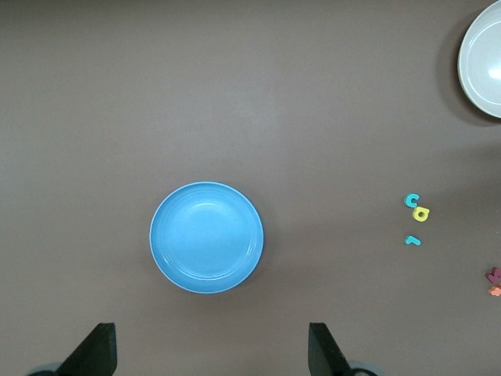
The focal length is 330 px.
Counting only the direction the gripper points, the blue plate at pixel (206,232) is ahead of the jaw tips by 16.5 inches.
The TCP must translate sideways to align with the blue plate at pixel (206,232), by 1.5 inches to the left.
